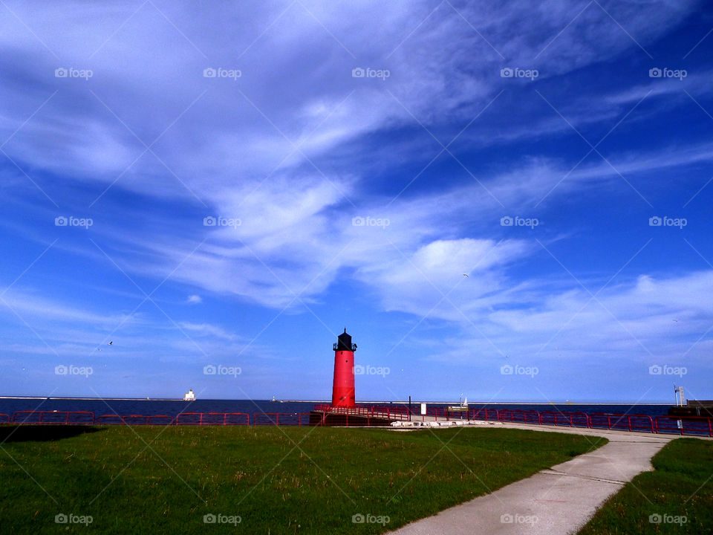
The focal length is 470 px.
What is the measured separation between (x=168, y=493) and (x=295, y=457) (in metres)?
6.86

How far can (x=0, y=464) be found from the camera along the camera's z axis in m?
12.5

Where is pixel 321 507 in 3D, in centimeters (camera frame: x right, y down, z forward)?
(-77, 531, 1034)

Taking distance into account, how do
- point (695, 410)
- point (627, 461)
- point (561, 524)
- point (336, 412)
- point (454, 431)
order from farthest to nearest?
point (695, 410)
point (336, 412)
point (454, 431)
point (627, 461)
point (561, 524)

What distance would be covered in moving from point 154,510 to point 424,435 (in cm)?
2073

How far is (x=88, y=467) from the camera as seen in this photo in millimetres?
13367

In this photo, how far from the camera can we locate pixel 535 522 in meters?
9.37

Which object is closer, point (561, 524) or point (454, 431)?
point (561, 524)

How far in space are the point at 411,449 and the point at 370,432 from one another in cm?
969

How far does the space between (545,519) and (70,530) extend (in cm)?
920

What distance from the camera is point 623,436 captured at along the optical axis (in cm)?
2719

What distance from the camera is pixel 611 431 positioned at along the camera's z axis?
3152 centimetres

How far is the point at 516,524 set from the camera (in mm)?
9242

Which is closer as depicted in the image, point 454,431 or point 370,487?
point 370,487

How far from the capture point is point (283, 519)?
9.51m

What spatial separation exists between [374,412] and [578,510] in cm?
3555

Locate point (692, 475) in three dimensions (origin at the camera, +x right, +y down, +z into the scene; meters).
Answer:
(10.37, 6.43, 14.40)

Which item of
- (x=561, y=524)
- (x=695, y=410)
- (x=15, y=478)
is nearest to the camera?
(x=561, y=524)

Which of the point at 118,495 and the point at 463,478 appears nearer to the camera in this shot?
the point at 118,495

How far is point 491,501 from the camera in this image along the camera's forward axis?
36.3 feet

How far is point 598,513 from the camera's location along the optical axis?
992 cm

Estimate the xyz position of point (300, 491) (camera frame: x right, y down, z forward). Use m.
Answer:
(-1.41, 5.62, 11.71)

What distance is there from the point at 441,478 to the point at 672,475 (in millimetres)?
7353
